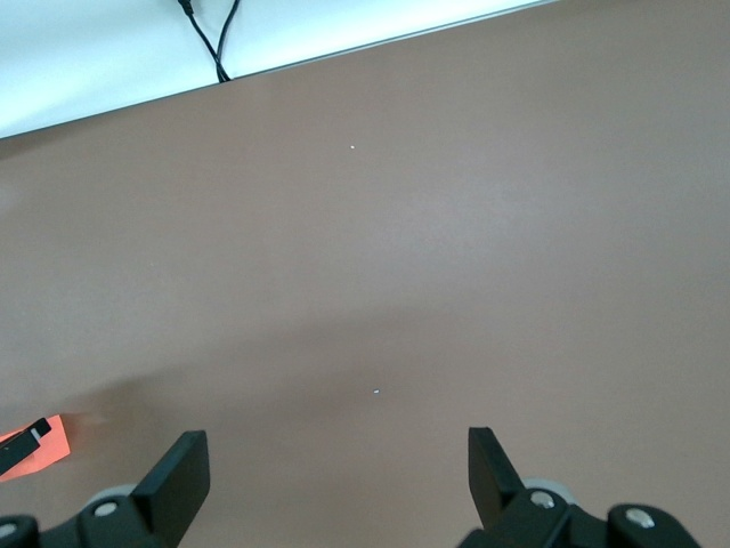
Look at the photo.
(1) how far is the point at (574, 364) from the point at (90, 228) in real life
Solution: 72.4 centimetres
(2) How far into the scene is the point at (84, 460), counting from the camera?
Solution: 66.4 centimetres
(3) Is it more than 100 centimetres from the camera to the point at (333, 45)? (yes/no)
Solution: no
